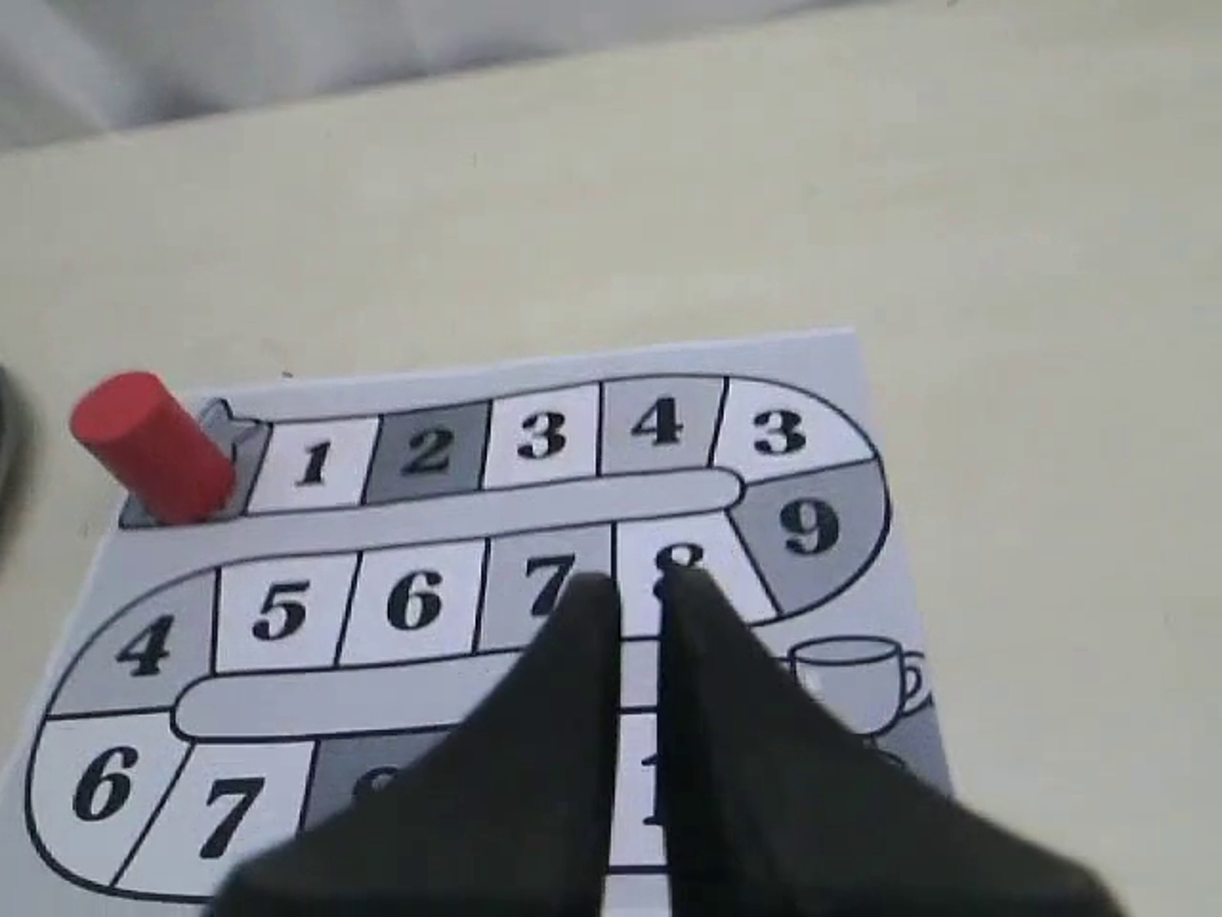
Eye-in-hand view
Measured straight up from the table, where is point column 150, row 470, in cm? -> 3.3 cm.
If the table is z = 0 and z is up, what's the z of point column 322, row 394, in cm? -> 0.0 cm.
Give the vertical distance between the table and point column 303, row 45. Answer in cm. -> 2.8 cm.
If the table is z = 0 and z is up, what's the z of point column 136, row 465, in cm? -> 3.7 cm.
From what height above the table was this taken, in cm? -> 27.1 cm.
